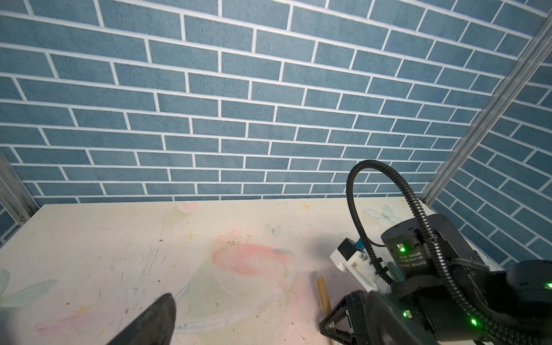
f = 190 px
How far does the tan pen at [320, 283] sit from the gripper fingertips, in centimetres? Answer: 31.5
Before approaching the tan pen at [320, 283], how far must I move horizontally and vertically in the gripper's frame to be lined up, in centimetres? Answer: 10.3 right, then 22.8 down
